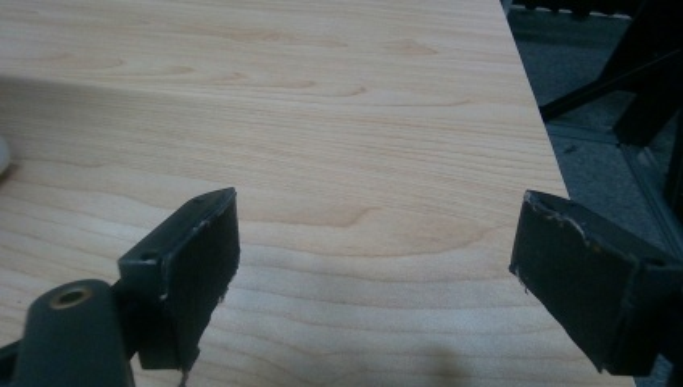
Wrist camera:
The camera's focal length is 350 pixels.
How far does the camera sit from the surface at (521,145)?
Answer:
8 inches
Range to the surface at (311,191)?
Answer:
6 inches
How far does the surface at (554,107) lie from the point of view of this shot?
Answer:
46 inches
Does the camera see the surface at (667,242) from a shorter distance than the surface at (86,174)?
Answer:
no
